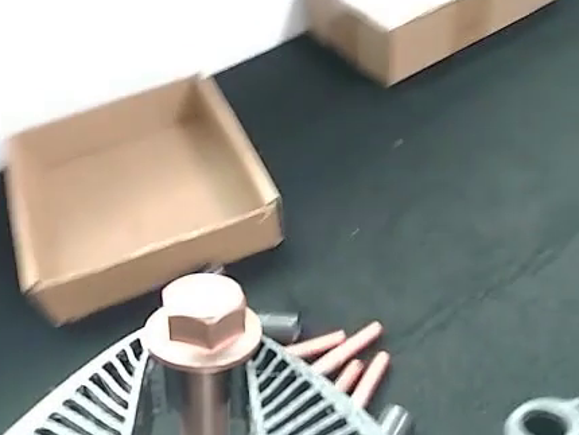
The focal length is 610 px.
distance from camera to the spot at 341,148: 48 cm.
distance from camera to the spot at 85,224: 42 cm.
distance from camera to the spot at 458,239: 41 cm.
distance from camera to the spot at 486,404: 33 cm.
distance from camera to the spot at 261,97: 53 cm.
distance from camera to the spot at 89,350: 36 cm.
